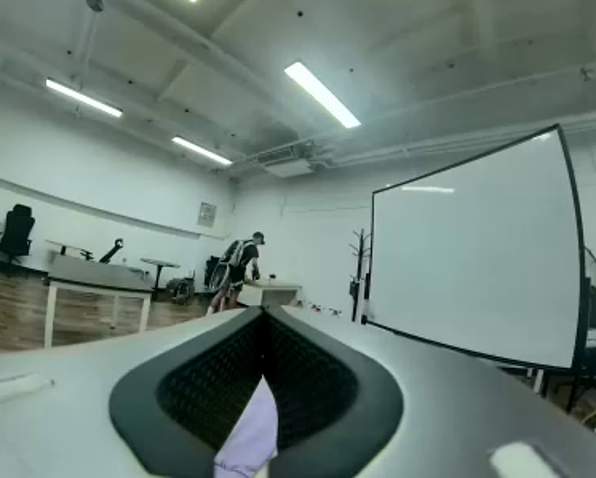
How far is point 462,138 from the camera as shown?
2.517 m

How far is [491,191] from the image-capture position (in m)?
0.941

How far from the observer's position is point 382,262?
1.556 m

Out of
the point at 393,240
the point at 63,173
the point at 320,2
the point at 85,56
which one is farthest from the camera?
the point at 63,173

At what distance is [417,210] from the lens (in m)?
1.333

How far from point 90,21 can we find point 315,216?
4.460m

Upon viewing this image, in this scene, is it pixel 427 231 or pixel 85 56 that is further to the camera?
pixel 85 56

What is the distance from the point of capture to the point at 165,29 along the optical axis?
1.777 m

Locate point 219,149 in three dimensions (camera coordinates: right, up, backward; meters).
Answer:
(-1.489, 1.687, -4.234)

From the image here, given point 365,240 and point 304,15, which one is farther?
point 365,240

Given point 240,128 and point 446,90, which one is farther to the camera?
point 240,128

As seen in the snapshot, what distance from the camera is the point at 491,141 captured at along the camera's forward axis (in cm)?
246.2

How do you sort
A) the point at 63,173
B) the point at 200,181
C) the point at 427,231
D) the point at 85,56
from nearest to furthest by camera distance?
the point at 427,231, the point at 85,56, the point at 63,173, the point at 200,181

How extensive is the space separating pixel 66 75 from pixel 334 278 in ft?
16.816

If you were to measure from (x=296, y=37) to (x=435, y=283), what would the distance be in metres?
2.808

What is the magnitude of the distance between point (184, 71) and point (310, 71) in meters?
1.907

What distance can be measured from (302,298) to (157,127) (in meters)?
4.215

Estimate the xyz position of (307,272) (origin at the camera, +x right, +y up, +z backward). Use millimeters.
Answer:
(167, -579, -4235)

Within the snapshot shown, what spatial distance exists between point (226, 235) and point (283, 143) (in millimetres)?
2827

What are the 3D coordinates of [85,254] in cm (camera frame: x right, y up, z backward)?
(-372.7, -45.8, -342.0)

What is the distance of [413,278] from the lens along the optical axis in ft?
4.353

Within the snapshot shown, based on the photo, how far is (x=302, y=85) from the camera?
2.011m

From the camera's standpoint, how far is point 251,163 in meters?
4.796
